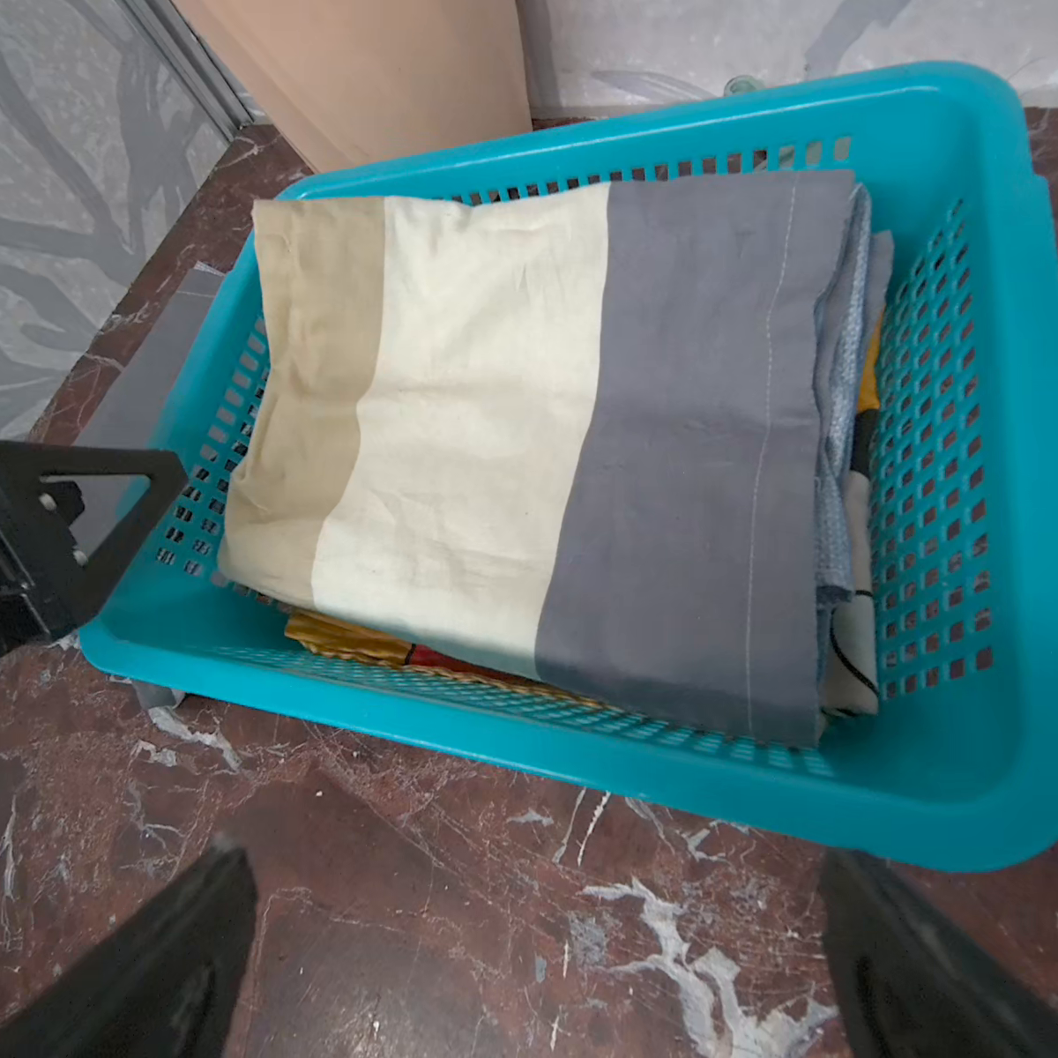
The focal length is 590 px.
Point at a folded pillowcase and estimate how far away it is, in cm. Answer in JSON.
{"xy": [532, 412], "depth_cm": 28.3}
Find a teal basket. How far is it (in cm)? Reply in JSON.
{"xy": [713, 778], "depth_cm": 16.4}
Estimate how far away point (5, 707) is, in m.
0.41
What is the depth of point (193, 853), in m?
0.32
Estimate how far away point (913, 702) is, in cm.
19.4
